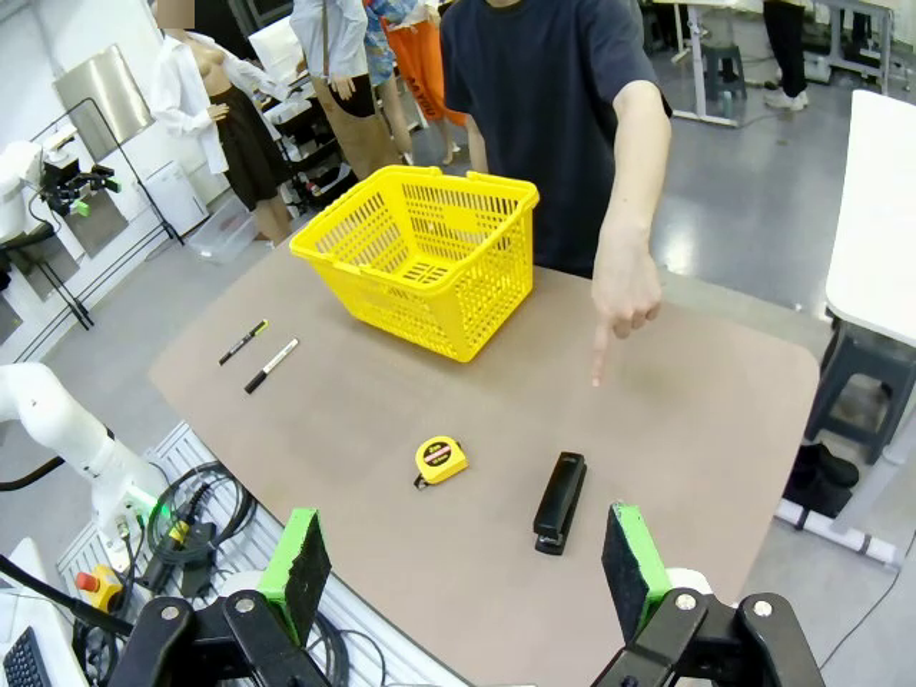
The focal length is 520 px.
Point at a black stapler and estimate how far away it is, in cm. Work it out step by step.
Position in the image: (561, 494)
Edge pixels: (544, 553), (572, 453)
Apparent size = √((572 − 544)² + (553 − 453)²) = 104 px
Physical size ≈ 12.0 cm
Distance from the camera = focal length × physical size ÷ apparent size = 520 × 12.0 ÷ 104 = 60.0 cm
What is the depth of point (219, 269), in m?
3.107
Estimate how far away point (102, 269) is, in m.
3.416
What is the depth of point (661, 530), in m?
0.538
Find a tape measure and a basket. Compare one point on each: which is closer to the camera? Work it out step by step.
Tape measure: at (440, 457), depth ≈ 66.9 cm
Basket: at (424, 251), depth ≈ 98.9 cm
Comparison: 66.9 < 98.9
Closer: tape measure
